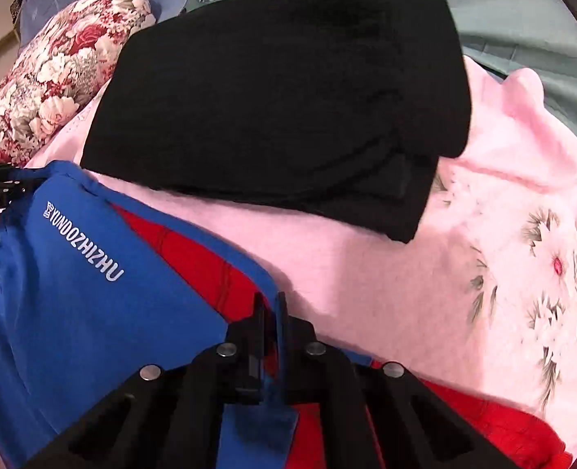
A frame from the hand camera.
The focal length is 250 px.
Give me the depth of the blanket @ (478, 297). Round it.
0.10 metres
I want to know how far the folded black garment @ (295, 93) is from the camera. Round it.
0.10 metres
Is the spot at (403, 357) more remote from the camera than the spot at (122, 284)? Yes or no?
No
